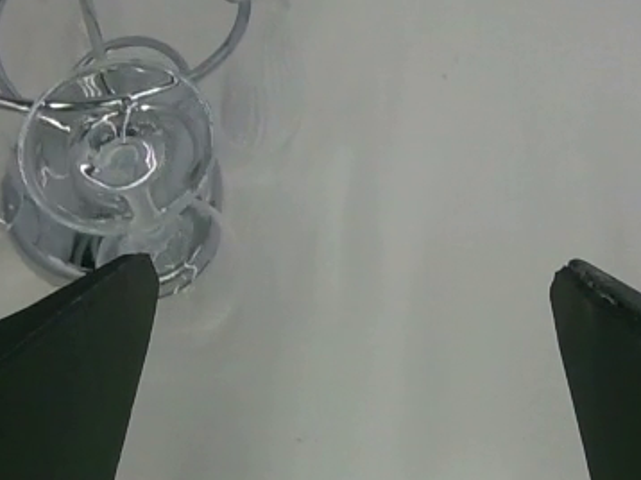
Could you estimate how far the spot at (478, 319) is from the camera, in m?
0.499 metres
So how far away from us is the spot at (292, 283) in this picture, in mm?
492 millimetres
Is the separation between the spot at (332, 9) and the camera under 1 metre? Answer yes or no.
yes
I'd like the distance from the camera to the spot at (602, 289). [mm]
121 millimetres
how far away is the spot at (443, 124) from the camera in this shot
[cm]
55.2 centimetres
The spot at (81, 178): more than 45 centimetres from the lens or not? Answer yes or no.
no
